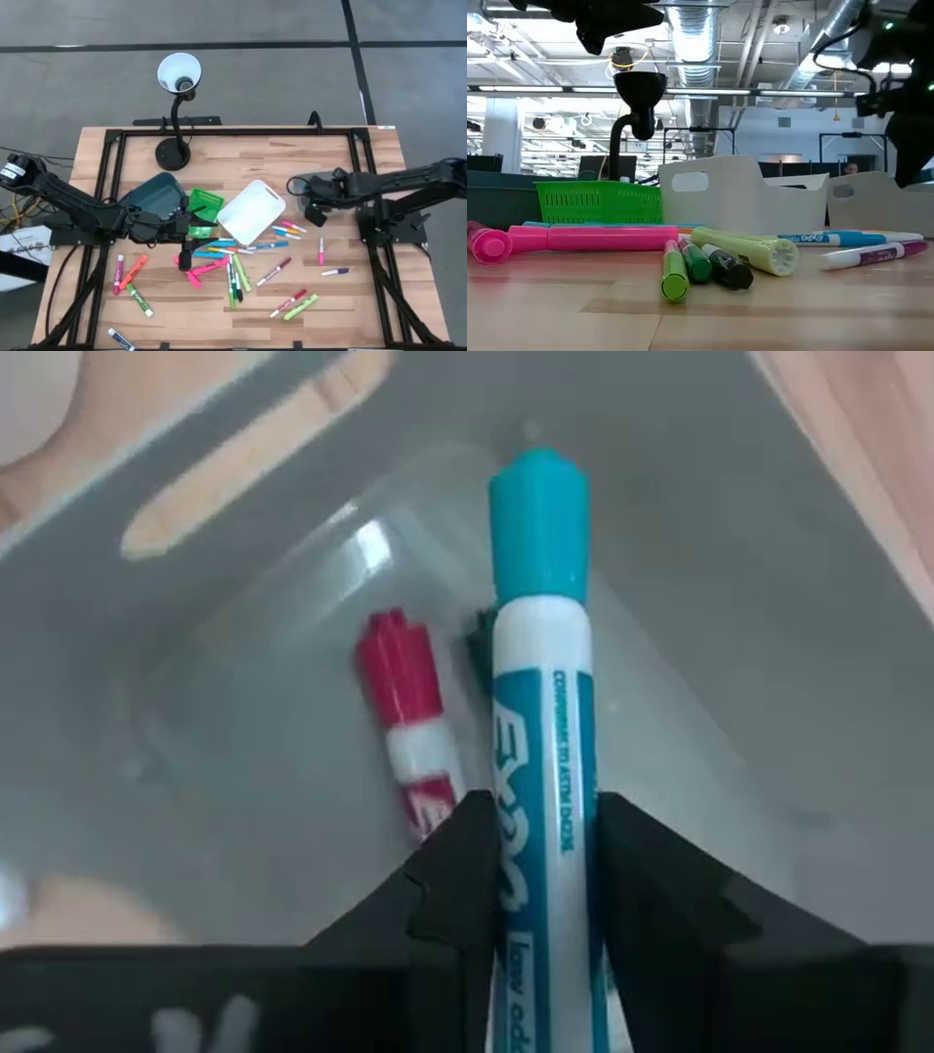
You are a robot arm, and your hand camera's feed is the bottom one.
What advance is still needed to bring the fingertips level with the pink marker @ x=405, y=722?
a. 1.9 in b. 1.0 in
a
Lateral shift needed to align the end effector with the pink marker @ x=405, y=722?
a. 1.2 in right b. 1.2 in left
b
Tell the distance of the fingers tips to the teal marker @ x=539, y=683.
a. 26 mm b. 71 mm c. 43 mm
a
